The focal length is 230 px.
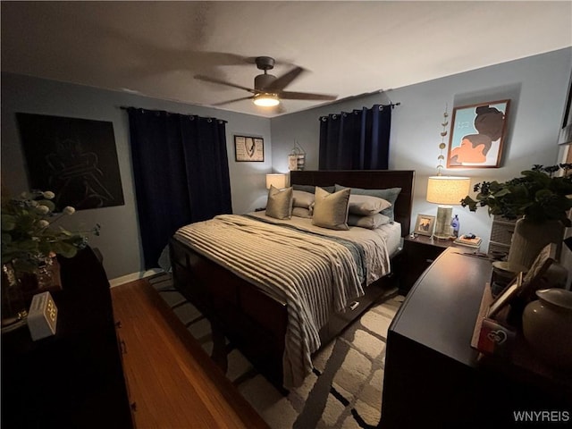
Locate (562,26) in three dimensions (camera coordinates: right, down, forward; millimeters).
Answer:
(1865, -1268, 1547)

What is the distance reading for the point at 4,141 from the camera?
2193 mm

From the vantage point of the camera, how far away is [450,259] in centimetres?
134

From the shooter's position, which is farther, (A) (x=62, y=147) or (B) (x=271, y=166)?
(B) (x=271, y=166)

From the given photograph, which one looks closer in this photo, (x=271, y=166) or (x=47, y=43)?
(x=47, y=43)

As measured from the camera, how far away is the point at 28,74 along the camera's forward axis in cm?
223

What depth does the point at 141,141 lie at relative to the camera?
2916 mm

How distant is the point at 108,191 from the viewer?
9.16ft

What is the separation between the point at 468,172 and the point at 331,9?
207cm

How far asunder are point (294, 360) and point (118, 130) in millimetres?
3175

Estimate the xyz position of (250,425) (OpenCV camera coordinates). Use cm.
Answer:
(-20, 121, 131)

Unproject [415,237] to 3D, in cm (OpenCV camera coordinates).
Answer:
(141, 25, 250)

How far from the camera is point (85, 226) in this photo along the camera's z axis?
2.66 metres

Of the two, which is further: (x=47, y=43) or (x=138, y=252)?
(x=138, y=252)

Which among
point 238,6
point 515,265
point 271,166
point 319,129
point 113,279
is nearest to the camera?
point 515,265

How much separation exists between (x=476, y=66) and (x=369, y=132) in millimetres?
1139

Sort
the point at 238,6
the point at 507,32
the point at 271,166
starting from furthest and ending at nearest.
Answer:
the point at 271,166
the point at 507,32
the point at 238,6

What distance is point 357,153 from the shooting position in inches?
124

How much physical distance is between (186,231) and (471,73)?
10.8ft

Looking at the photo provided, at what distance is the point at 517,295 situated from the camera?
2.30ft

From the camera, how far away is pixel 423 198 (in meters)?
2.70

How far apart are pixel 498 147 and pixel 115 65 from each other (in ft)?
11.9

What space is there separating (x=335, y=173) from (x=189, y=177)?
215 centimetres
